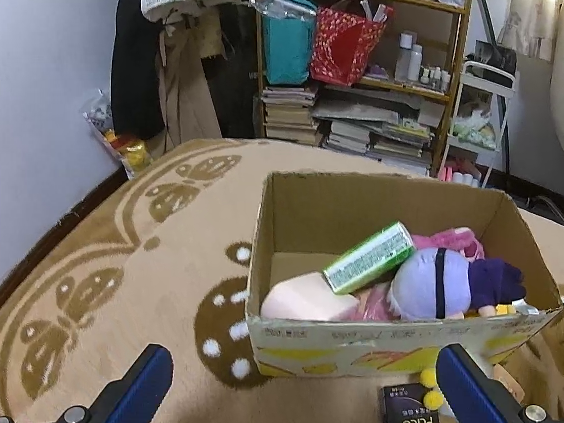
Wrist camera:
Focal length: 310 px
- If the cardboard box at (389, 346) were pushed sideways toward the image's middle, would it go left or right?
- left
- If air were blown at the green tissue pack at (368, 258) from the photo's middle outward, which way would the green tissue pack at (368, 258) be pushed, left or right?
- right
